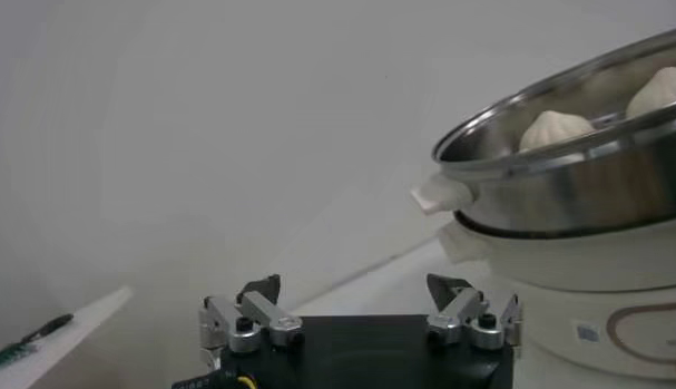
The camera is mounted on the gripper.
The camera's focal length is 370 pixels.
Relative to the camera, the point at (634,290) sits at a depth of 27.0 cm.
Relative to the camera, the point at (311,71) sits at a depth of 64.9 cm.
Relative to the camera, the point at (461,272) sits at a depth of 57.8 cm.
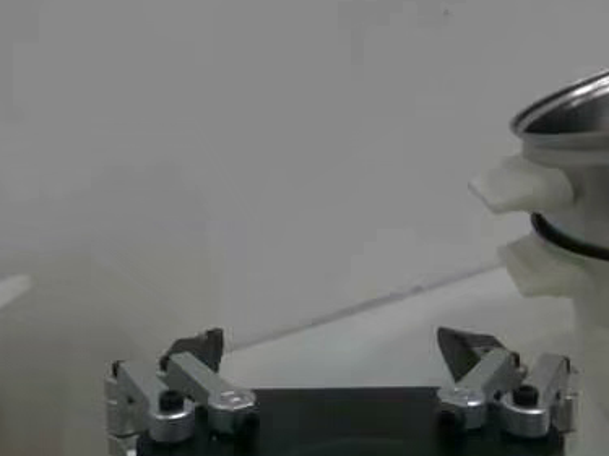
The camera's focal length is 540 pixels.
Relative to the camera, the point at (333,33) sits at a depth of 62.9 cm.
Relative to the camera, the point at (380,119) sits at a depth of 65.7 cm.
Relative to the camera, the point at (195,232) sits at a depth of 69.9 cm.
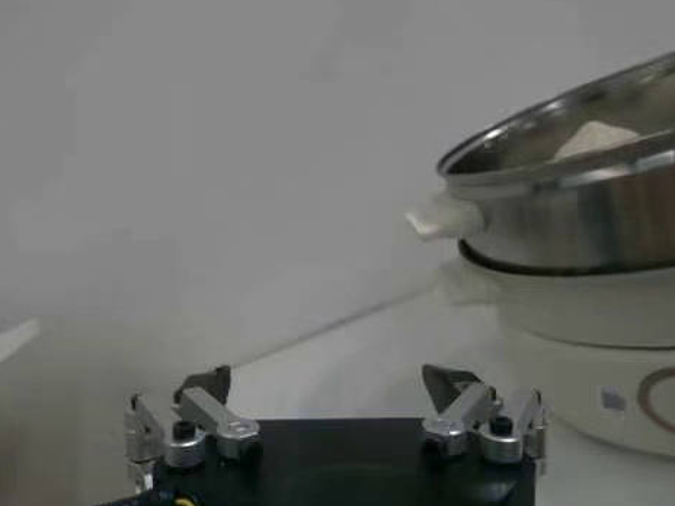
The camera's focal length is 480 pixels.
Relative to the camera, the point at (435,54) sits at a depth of 66.8 cm.
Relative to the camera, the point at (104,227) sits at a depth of 67.0 cm.
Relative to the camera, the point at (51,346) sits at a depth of 70.7 cm.
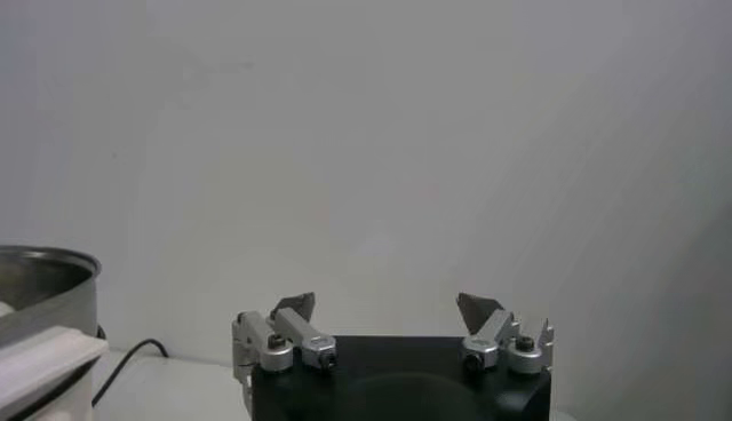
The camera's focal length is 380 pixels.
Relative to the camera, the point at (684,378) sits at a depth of 51.2 cm.
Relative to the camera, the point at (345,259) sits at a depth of 55.8 cm.
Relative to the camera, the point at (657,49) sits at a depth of 46.6 cm.
